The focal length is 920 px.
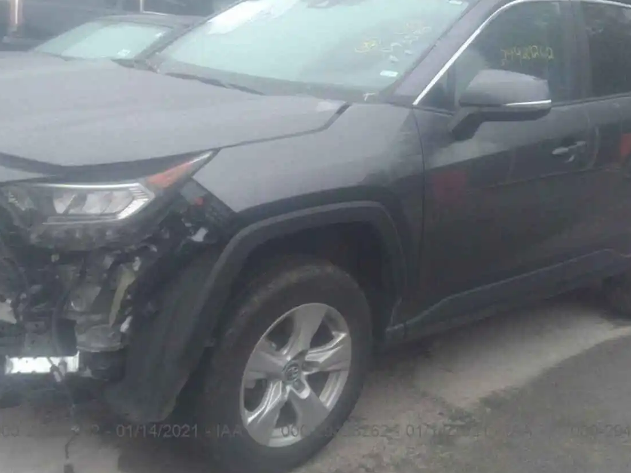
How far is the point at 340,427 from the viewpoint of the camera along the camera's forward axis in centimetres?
364

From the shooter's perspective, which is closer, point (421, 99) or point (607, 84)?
point (421, 99)

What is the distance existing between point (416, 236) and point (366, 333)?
0.41m

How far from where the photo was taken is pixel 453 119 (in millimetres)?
3586

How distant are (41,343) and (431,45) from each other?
193 centimetres

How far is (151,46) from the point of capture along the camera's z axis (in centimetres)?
459

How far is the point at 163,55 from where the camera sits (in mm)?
4378

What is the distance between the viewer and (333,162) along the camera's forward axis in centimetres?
319

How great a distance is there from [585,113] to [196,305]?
2.29m

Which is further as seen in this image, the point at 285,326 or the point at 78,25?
the point at 78,25

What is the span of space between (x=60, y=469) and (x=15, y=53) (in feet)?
16.2

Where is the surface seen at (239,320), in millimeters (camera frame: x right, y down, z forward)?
(-251, 277, 3025)

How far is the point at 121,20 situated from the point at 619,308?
4.65 m

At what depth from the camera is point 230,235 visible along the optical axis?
2.89m

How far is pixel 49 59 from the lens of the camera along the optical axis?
4.84 m

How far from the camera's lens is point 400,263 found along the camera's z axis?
137 inches

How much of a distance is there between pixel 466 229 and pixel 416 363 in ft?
3.37

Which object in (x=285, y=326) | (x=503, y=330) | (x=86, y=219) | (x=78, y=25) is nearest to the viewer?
(x=86, y=219)

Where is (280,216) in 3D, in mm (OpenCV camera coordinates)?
(-116, -66, 3019)

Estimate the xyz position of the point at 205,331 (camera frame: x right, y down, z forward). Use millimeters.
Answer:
(-347, 297, 2894)

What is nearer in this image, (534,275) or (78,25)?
(534,275)

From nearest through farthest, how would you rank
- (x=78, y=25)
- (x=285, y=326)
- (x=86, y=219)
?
1. (x=86, y=219)
2. (x=285, y=326)
3. (x=78, y=25)

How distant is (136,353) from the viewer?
2871 mm
